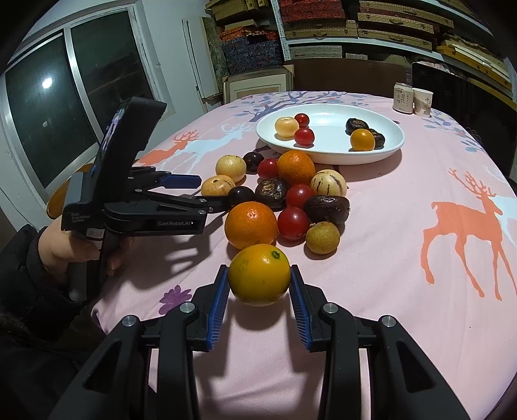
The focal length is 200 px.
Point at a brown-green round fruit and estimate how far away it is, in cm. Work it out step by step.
Position in the image: (322, 238)
Opposite edges: (307, 246), (338, 230)
Size in the image = √((338 − 307)² + (246 − 230)²) = 35 px
Physical size ≈ 2.9 cm
Distance from the camera = focal length × physical size / size in the image = 200 × 2.9 / 35 = 16.6 cm
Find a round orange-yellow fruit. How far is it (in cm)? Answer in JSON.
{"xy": [259, 271], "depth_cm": 10.8}
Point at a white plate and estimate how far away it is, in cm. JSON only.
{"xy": [331, 143], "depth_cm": 29.3}
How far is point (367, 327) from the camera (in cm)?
6.5
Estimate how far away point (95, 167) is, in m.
0.111
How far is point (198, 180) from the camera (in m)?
0.257
